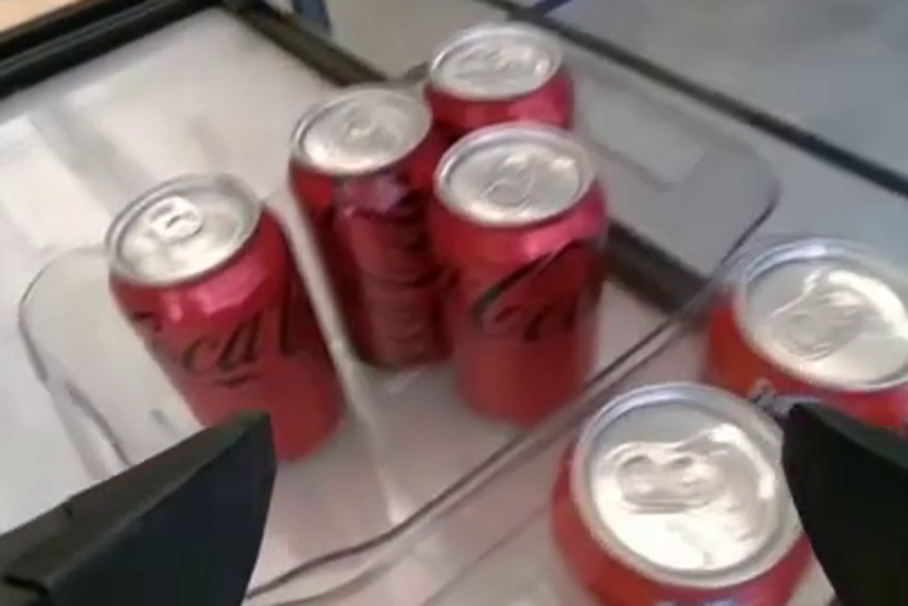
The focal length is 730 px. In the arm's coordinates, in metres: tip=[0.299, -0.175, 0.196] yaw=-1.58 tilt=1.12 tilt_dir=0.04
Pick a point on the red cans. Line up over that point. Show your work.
Red cans: pixel (514, 260)
Going straight down, the gripper lands: below the image
Offset right in the image ≈ -0.001 m
Offset up in the image ≈ 0.123 m
Image right, in the arm's axes = (cos(yaw), sin(yaw)) = (cos(-1.58), sin(-1.58)) = (-0.009, -1.000)
Image up, in the arm's axes = (-sin(yaw), cos(yaw)) = (1.000, -0.009)
Move = offset right × image right + offset up × image up = -0.001 × (-0.009, -1.000) + 0.123 × (1.000, -0.009) = (0.123, 0.000) m
Target = tip + move = (0.299, -0.175) + (0.123, 0.000) = (0.422, -0.175) m
Distance to move = √(0.123² + 0.000²) = 0.123 m
Lined up before the move (within 0.02 m)? 0.123 ≥ 0.02, so no
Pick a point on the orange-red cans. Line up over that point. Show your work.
Orange-red cans: pixel (683, 494)
Going straight down, the gripper lands: below the image
Offset right in the image ≈ 0.037 m
Offset up in the image ≈ 0.032 m
Image right, in the arm's axes = (cos(yaw), sin(yaw)) = (cos(-1.58), sin(-1.58)) = (-0.009, -1.000)
Image up, in the arm's axes = (-sin(yaw), cos(yaw)) = (1.000, -0.009)
Move = offset right × image right + offset up × image up = 0.037 × (-0.009, -1.000) + 0.032 × (1.000, -0.009) = (0.032, -0.037) m
Target = tip + move = (0.299, -0.175) + (0.032, -0.037) = (0.331, -0.212) m
Distance to move = √(0.032² + (-0.037)²) = 0.049 m
Lined up before the move (within 0.02 m)? 0.049 ≥ 0.02, so no
